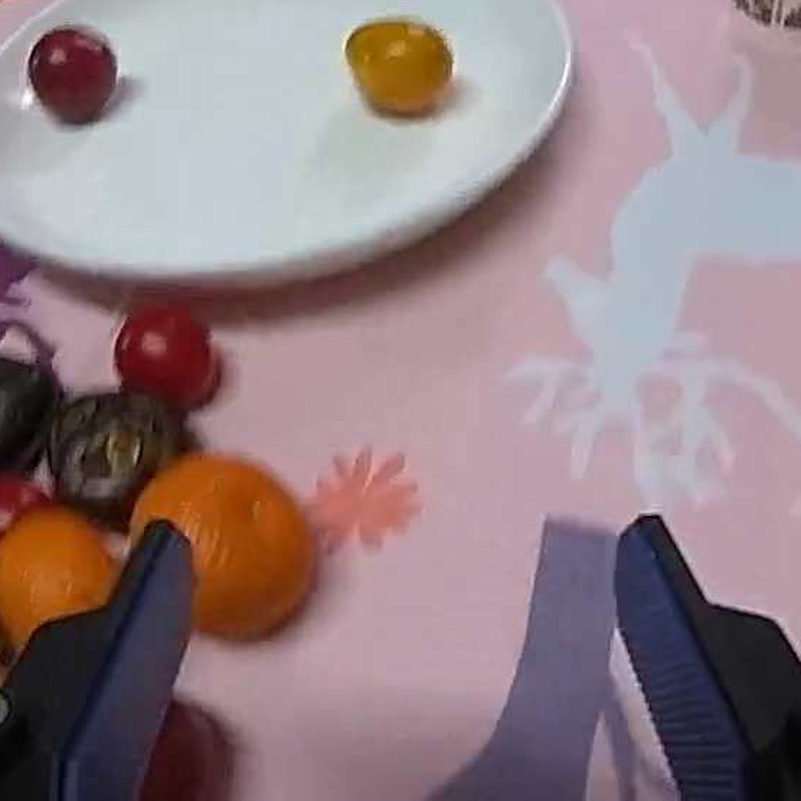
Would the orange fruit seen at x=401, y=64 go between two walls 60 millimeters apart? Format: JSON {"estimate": true}
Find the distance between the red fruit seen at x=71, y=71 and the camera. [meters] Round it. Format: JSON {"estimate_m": 0.35}
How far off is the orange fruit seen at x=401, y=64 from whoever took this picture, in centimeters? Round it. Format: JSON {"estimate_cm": 33}
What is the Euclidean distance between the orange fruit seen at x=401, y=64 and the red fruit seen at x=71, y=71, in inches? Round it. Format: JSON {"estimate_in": 6}
